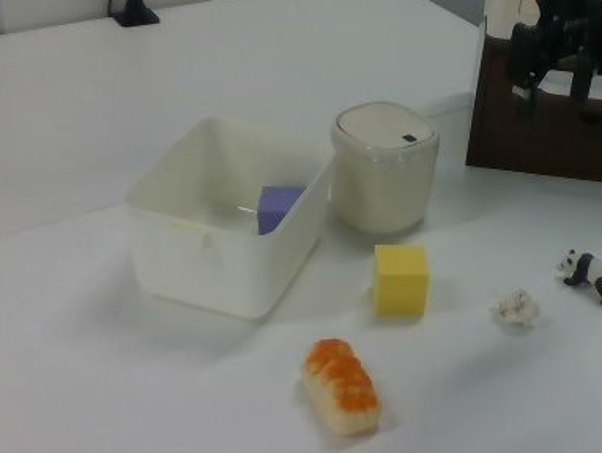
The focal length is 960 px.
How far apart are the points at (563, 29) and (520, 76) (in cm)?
6.8
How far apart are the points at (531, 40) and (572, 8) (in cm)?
5.2
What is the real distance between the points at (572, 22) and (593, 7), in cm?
3.6
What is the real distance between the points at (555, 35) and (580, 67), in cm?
9.5
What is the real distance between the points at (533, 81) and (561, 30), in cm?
5.9
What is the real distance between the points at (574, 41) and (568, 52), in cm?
1.3
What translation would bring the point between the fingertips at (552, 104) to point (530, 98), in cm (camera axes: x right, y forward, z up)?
-3.1, -4.5, 0.2
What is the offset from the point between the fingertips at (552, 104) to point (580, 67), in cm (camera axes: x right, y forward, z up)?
3.3, 1.1, 4.3
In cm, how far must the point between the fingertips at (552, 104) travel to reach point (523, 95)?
6.2
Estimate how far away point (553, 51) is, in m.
1.00
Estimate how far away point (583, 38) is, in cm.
101.4
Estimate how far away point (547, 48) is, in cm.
100.0
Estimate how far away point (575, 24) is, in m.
1.00
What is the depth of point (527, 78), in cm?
99.0
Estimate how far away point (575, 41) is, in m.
1.02
